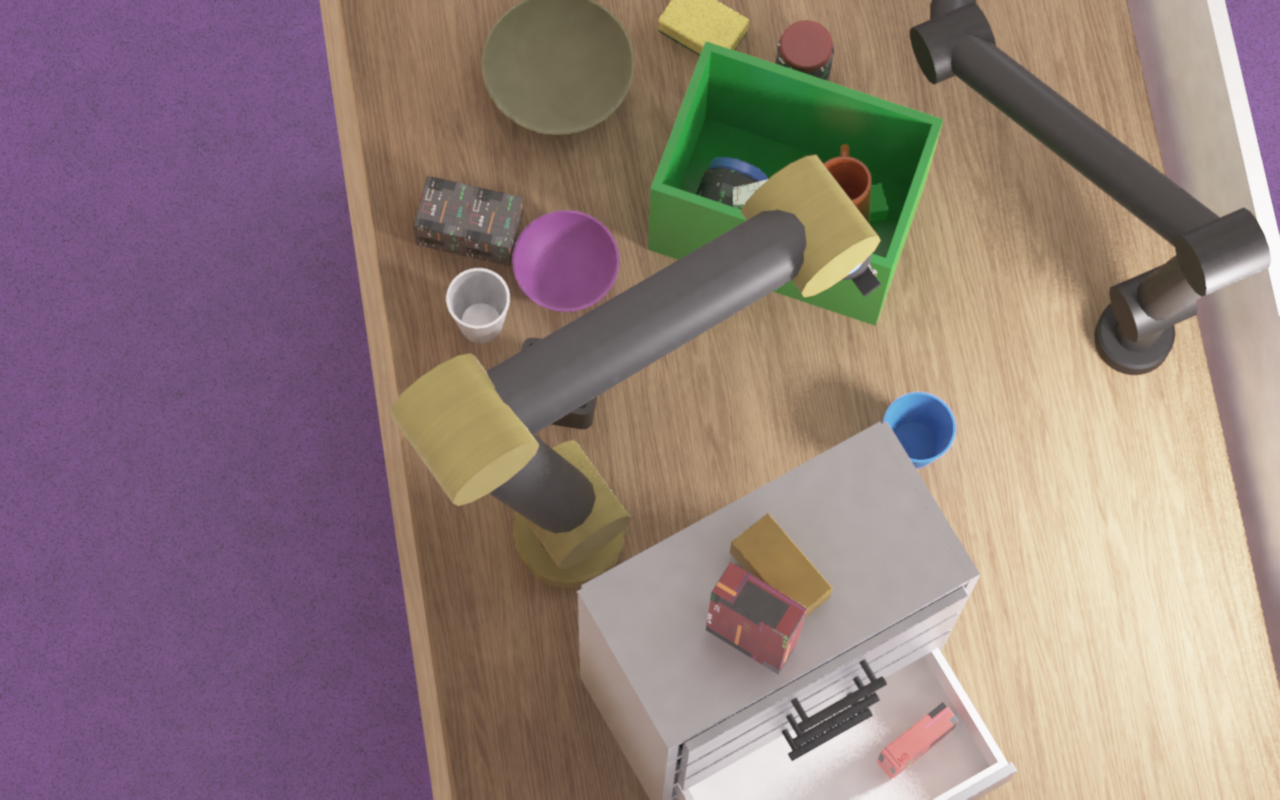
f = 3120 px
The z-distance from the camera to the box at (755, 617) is 3.11 m.
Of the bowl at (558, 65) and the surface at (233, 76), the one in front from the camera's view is the bowl at (558, 65).
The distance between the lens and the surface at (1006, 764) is 3.55 m.
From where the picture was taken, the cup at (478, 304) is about 3.87 m away.
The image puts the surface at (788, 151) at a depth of 3.93 m.
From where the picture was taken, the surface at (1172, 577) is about 3.78 m away.
